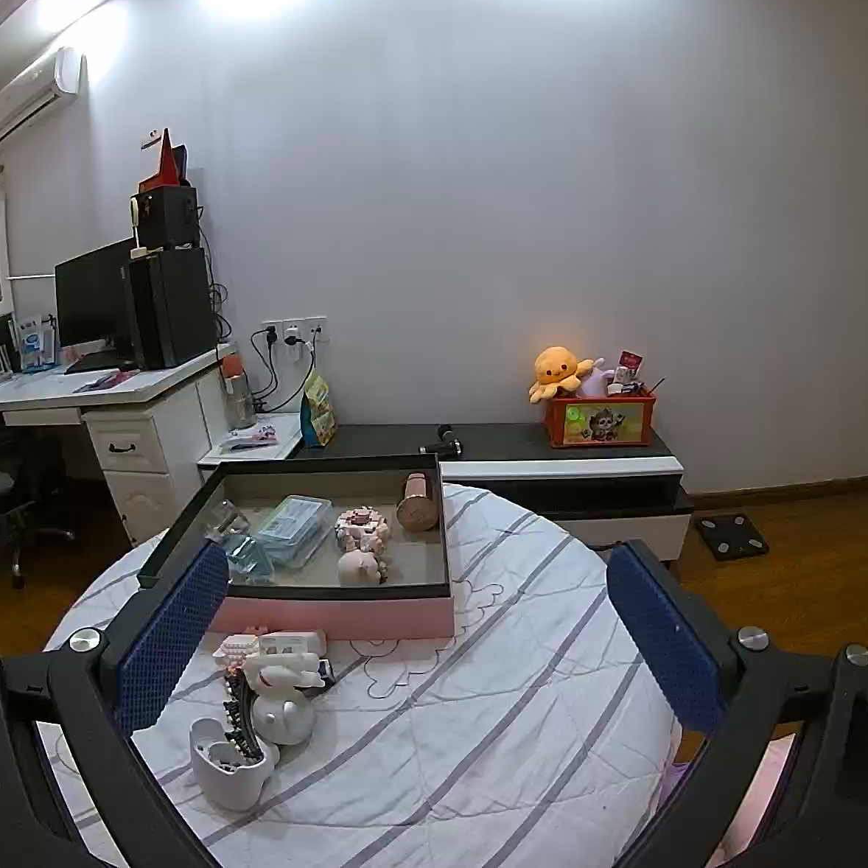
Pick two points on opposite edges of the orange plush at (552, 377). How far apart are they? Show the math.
True size ≈ 14.4 cm
Edges: (534, 368), (577, 389)
Size in pixels = √((577 − 534)² + (389 − 368)²) = 48 px
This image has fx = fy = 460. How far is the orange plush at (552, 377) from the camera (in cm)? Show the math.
Depth = focal length × true size / size in pixels = 460 × 14.4 / 48 = 138.0 cm
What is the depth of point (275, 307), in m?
1.515
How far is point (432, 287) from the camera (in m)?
1.429
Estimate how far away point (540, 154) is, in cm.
123.1
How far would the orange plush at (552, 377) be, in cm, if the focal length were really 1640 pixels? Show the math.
Depth = focal length × true size / size in pixels = 1640 × 14.4 / 48 = 492.0 cm
